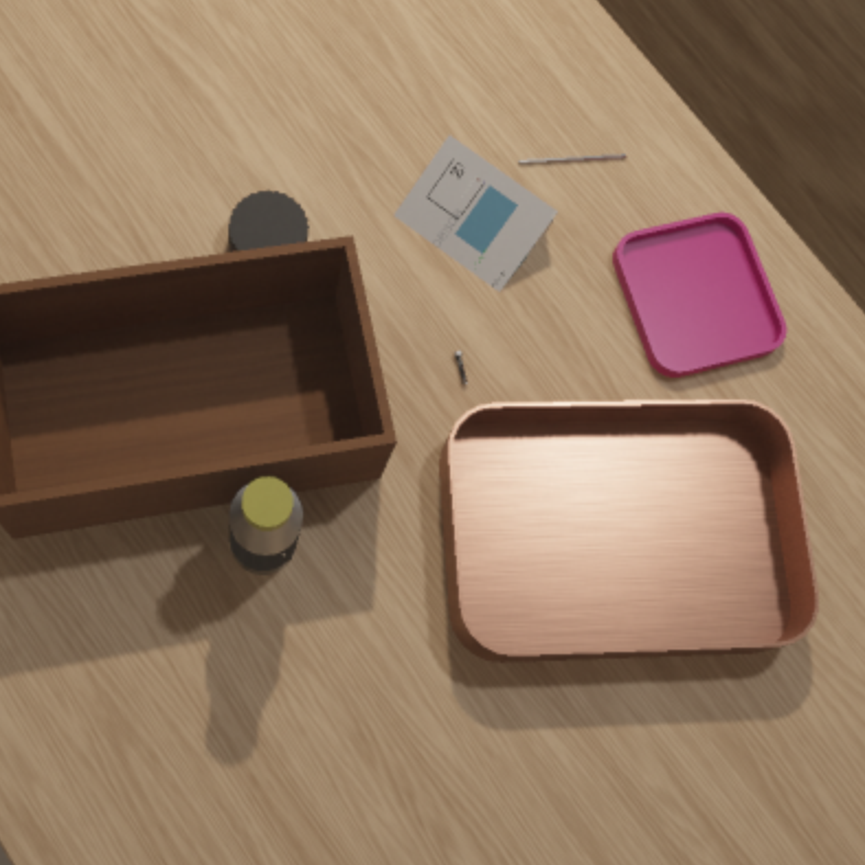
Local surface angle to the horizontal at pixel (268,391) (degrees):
0 degrees
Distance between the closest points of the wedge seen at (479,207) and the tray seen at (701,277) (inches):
2 inches
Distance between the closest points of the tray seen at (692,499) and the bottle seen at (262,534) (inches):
4 inches
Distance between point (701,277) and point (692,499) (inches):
7 inches
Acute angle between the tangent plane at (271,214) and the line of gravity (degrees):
90 degrees
